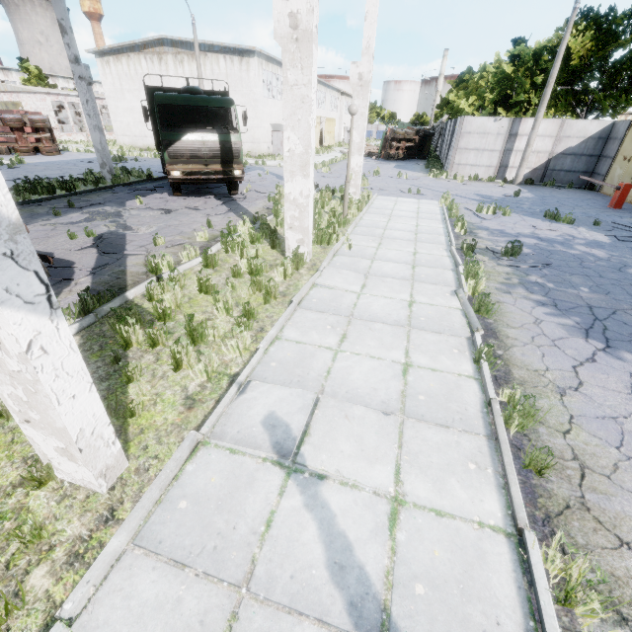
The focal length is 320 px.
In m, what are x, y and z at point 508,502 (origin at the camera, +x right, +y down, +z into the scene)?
(1.75, 1.69, 2.88)

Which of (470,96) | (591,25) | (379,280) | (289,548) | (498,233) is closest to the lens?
(289,548)

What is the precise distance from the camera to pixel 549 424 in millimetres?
3666

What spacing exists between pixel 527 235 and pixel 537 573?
10.8 metres

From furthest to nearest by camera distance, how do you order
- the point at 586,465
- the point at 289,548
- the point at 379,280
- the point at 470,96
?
the point at 470,96, the point at 379,280, the point at 586,465, the point at 289,548

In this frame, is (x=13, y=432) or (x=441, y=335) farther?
(x=441, y=335)

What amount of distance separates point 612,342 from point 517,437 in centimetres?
327

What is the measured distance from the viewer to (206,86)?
92.7 feet

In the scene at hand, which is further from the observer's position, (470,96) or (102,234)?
(470,96)

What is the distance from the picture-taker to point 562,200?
16203mm

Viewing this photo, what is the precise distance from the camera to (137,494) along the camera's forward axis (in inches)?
111

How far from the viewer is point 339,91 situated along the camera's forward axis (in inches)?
2041

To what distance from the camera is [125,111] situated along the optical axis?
31.5 meters

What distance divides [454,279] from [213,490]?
20.8 feet

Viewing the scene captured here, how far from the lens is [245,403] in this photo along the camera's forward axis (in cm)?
376

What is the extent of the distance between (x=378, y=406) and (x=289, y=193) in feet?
17.1

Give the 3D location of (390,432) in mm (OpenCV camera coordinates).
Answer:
(822, 1279, 3484)

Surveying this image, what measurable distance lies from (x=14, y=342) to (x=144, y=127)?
38534mm

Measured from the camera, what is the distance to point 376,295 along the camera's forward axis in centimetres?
632

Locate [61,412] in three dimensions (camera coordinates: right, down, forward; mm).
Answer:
(-1853, 702, 2303)

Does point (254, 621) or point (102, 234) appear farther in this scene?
point (102, 234)

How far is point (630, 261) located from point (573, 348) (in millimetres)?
6131

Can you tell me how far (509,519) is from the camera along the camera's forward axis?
9.00ft
